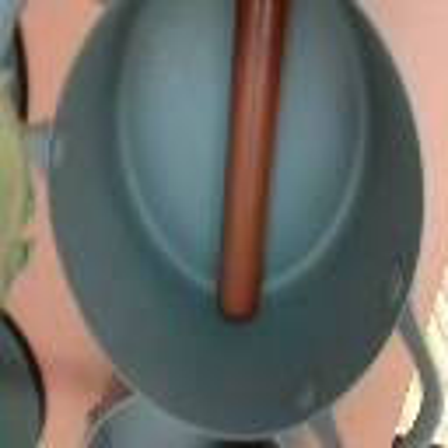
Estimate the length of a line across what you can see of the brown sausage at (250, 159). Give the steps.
True size ~ 2.4 cm
Edge pixels: (229, 158), (271, 161)
Size in pixels = sqrt((271 - 229)**2 + (161 - 158)**2) = 42 px
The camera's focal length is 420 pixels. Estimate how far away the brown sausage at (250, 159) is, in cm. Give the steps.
Distance from the camera = focal length * true size / size in pixels = 420 * 2.4 / 42 = 24.0 cm
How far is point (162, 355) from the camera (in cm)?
23.4
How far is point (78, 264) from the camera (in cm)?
20.4
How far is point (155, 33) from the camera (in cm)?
23.3
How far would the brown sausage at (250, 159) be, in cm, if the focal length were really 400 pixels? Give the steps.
Distance from the camera = focal length * true size / size in pixels = 400 * 2.4 / 42 = 22.9 cm
